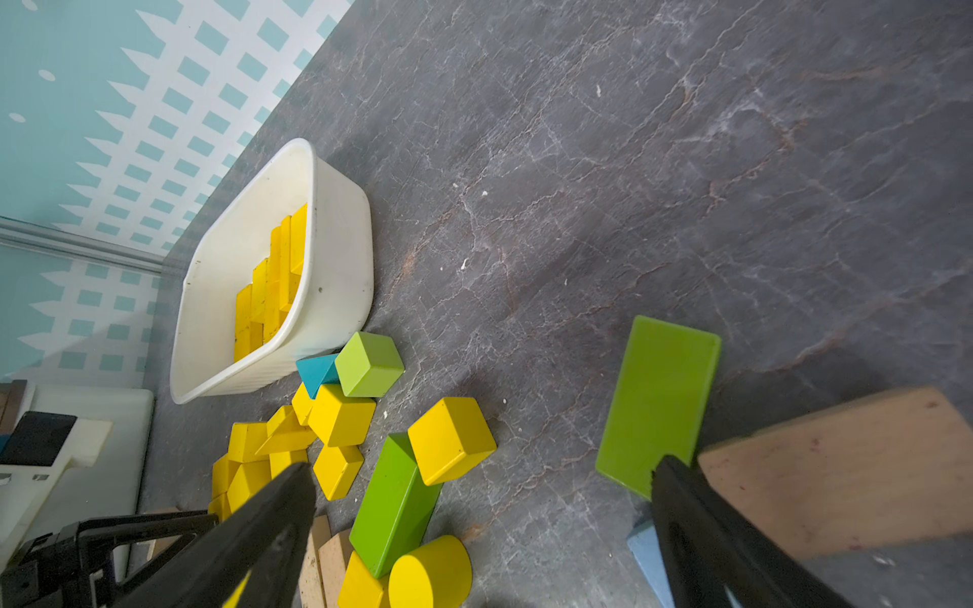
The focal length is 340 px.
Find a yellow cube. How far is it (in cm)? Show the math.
Location: (451, 438)
Endpoints: (414, 454), (485, 422)
Size in the image = √((485 − 414)² + (454 − 422)²) = 78 px
Actual size ≈ 4.0 cm
Distance from the camera = focal length × actual size / size in the image = 340 × 4.0 / 78 = 17.4 cm
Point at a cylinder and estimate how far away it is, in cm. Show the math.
Location: (431, 579)
Endpoints: (391, 571), (471, 571)
Size in the image = 471 − 391 = 80 px
Actual size ≈ 4.0 cm
Distance from the camera = focal length × actual size / size in the image = 340 × 4.0 / 80 = 17.0 cm
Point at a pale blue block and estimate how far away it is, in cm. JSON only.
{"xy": [319, 372], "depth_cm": 24.6}
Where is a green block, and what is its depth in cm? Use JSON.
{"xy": [670, 359], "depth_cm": 12.2}
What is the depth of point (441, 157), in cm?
26.6
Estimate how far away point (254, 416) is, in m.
0.357
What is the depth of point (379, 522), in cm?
18.5
